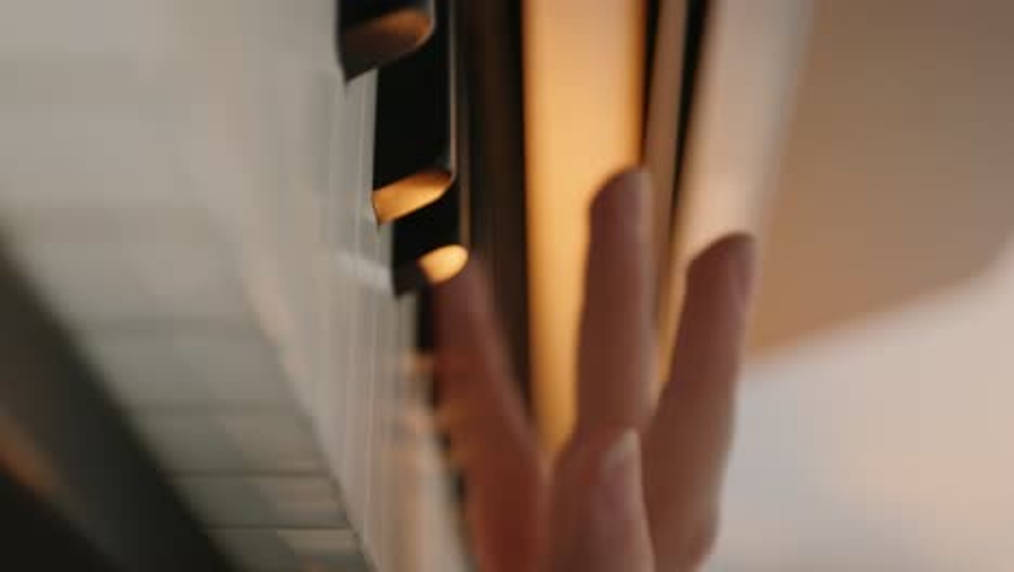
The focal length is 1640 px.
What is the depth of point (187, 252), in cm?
13.8
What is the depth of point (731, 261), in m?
0.247
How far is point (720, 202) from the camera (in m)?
0.270
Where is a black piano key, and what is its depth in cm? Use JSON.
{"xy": [430, 243], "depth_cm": 20.7}
